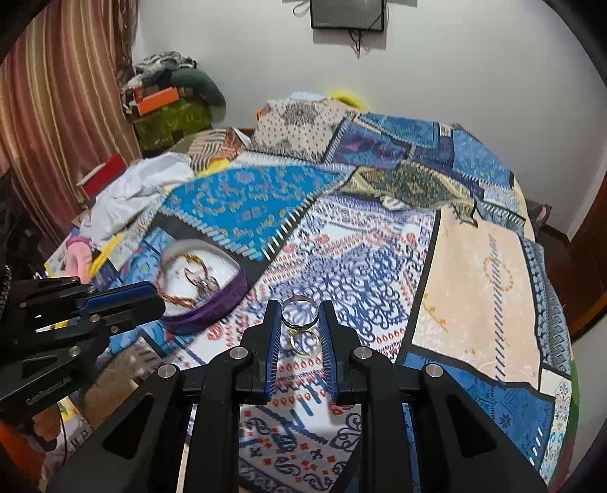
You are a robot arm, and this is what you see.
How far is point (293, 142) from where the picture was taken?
I'd say 536 mm.
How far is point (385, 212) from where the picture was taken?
I'd say 283 mm.
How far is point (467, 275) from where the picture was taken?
I'd say 198 mm.
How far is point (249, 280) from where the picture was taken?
I'd say 245 mm.
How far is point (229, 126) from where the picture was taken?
I'd say 1580 mm.
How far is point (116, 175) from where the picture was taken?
I'd say 881 mm.
